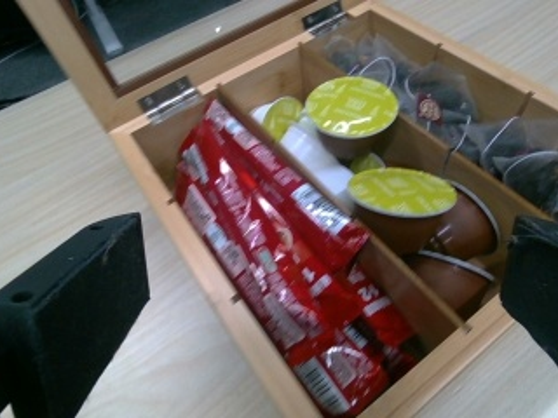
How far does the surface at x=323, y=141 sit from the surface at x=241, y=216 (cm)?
8.0 cm
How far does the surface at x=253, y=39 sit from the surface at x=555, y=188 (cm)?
21.5 cm
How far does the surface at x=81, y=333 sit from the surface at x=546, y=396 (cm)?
23.2 cm
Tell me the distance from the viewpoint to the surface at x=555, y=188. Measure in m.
Maybe 0.198 m.
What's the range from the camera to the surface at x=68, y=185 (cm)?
Depth: 33.2 cm.
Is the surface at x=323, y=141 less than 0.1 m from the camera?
No.
